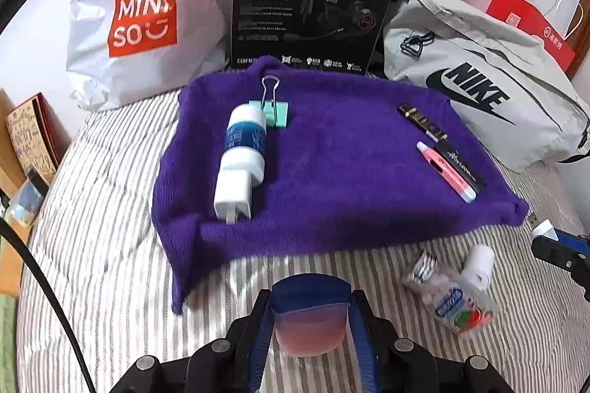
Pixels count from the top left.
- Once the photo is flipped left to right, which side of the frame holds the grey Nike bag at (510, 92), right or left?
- left
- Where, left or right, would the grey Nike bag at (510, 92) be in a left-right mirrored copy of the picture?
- left
